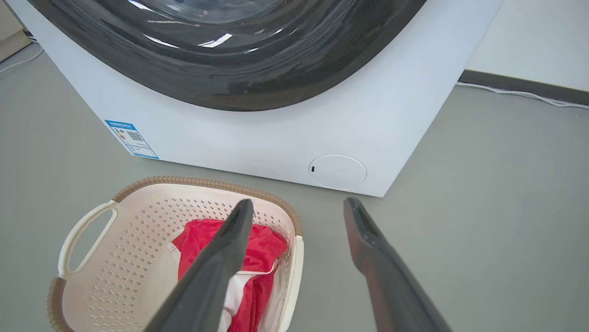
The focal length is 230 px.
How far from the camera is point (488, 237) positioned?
423 millimetres

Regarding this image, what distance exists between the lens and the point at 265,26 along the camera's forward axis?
259 mm

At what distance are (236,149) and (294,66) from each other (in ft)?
0.703

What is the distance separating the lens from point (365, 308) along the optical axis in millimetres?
366

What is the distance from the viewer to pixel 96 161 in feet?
1.918

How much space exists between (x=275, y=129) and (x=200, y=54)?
0.145m

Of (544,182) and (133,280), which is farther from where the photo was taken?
(544,182)

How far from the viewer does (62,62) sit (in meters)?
0.361

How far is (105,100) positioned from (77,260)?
0.311 m

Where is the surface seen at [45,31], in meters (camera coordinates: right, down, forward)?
(-0.368, -0.228, 0.318)

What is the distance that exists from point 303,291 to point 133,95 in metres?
0.437

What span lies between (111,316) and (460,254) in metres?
0.571

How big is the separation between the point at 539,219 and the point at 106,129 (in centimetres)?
106.3

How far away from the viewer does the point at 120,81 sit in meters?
0.365

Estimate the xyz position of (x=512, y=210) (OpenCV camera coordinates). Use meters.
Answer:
(0.439, 0.050, 0.454)

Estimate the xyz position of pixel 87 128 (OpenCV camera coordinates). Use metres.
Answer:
(-0.607, -0.168, 0.663)

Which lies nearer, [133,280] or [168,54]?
[168,54]

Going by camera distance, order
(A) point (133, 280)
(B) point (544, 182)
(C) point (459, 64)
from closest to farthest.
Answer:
(C) point (459, 64)
(A) point (133, 280)
(B) point (544, 182)

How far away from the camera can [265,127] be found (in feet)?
1.249

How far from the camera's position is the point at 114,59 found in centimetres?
30.6

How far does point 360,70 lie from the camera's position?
276mm

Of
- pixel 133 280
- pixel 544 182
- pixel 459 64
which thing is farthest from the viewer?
pixel 544 182

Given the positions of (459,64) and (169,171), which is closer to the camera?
(459,64)
